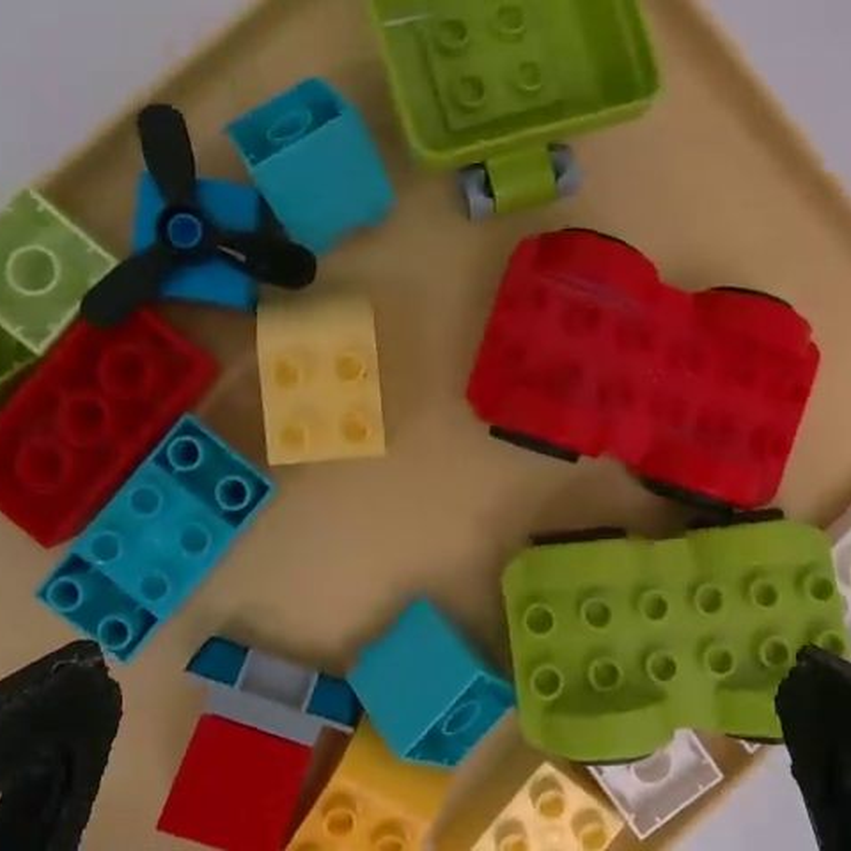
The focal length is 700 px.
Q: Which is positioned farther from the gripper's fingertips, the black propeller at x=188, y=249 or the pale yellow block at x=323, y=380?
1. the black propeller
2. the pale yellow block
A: 1
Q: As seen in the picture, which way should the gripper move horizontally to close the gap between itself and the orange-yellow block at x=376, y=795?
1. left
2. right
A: 1
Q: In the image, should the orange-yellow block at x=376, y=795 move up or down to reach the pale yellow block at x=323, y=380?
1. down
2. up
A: 2
